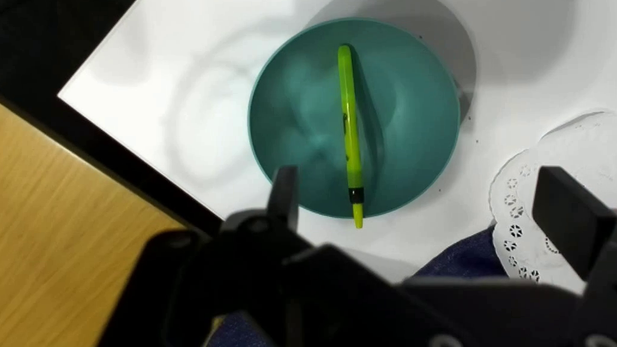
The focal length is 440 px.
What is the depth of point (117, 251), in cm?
43.7
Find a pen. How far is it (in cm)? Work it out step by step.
Location: (343, 55)
Endpoints: (343, 45), (359, 227)
Apparent size = sqrt((359 - 343)^2 + (227 - 45)^2) = 183 px
True size: about 15.7 cm
Depth = focal length * true size / apparent size = 440 * 15.7 / 183 = 37.7 cm
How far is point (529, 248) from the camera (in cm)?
45.9
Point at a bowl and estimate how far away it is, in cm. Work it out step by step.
Location: (407, 105)
Endpoints: (276, 51), (432, 183)
Apparent size = sqrt((432 - 276)^2 + (183 - 51)^2) = 204 px
True size: about 17.0 cm
Depth = focal length * true size / apparent size = 440 * 17.0 / 204 = 36.7 cm
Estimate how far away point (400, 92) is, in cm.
40.6
